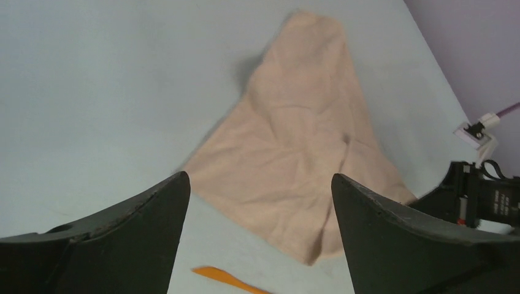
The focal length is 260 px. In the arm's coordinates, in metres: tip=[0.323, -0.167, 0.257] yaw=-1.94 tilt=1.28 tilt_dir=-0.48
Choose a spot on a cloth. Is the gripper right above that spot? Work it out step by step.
Cloth: at (293, 137)
Going straight down, the gripper lands at: (201, 223)
Offset right in the image ~ 0.148 m
Offset up in the image ~ 0.149 m
Image right, in the arm's axes = (cos(yaw), sin(yaw)) = (cos(-1.94), sin(-1.94)) = (-0.361, -0.933)
Image up, in the arm's axes = (-sin(yaw), cos(yaw)) = (0.933, -0.361)
Move = offset right * image right + offset up * image up = 0.148 * (-0.361, -0.933) + 0.149 * (0.933, -0.361) = (0.086, -0.192) m
Goal = tip + move = (0.323, -0.167) + (0.086, -0.192) = (0.409, -0.359) m
Length of the move = sqrt(0.086**2 + (-0.192)**2) = 0.210 m
Lined up (within 0.02 m)? 0.210 >= 0.02, so no
